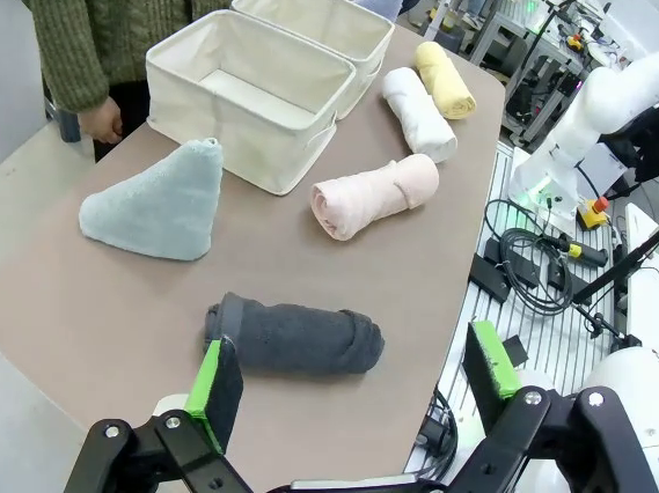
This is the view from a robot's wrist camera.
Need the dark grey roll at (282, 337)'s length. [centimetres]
20.6 cm

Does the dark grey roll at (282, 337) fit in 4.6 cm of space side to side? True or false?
false

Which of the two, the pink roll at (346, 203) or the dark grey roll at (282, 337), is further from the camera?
the pink roll

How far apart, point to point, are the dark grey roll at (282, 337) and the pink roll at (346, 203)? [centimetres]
21.6 cm

